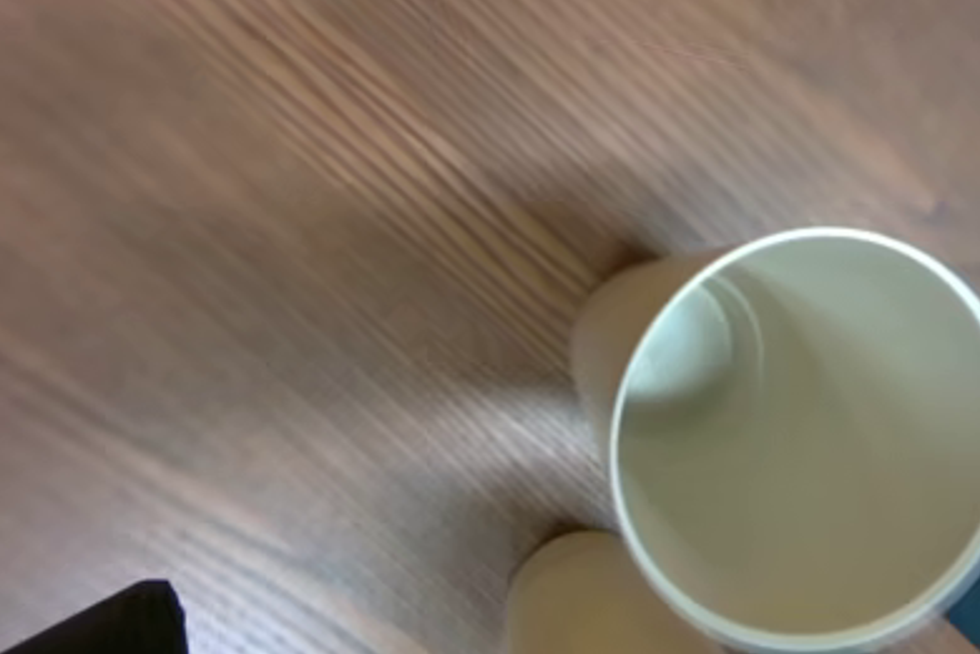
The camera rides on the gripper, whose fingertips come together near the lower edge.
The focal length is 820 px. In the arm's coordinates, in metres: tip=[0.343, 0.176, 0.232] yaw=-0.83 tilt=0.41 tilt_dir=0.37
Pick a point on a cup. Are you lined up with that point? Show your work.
Cup: pixel (770, 494)
Where the gripper would land: (497, 371)
Offset right in the picture ≈ 0.081 m
Offset up in the picture ≈ -0.028 m
Picture right, in the arm's axes = (cos(yaw), sin(yaw)) = (cos(-0.83), sin(-0.83)) = (0.675, -0.738)
Picture up, in the arm's axes = (-sin(yaw), cos(yaw)) = (0.738, 0.675)
Move = offset right × picture right + offset up × picture up = 0.081 × (0.675, -0.738) + (-0.028) × (0.738, 0.675) = (0.034, -0.079) m
Goal = tip + move = (0.343, 0.176) + (0.034, -0.079) = (0.377, 0.097) m
Length of the move = √(0.034² + (-0.079)²) = 0.086 m
Lined up (within 0.02 m)? 0.086 ≥ 0.02, so no
